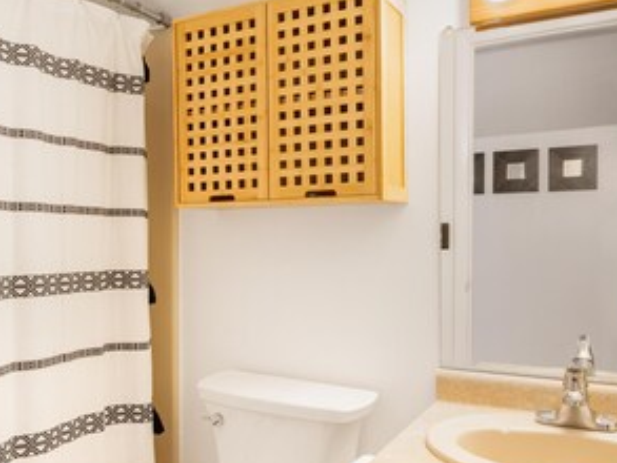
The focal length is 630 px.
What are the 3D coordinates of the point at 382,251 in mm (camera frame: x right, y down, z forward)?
(210, 60, 1914)

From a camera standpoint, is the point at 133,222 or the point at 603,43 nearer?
the point at 603,43

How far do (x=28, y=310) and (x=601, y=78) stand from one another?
62.4 inches

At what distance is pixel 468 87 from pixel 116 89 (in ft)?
3.45

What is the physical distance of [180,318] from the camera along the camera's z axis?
7.33 feet

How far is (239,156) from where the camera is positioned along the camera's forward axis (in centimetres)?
185

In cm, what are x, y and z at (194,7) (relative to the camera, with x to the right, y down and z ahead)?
(-40, -77, 213)

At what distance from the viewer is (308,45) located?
68.9 inches

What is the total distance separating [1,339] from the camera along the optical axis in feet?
4.99

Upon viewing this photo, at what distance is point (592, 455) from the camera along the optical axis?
1475 millimetres

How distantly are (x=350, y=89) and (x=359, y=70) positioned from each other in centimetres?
5

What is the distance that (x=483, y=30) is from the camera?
179 centimetres

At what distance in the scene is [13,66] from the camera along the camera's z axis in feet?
5.18

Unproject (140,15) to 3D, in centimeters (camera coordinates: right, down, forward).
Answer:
(-60, -76, 215)

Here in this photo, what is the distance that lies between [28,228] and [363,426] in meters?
1.12

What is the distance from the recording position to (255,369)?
2.09 m

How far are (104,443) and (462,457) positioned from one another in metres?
1.09

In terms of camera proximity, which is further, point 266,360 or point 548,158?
point 266,360

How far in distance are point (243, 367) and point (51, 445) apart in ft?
2.21

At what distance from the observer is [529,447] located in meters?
1.52

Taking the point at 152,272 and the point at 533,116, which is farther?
the point at 152,272
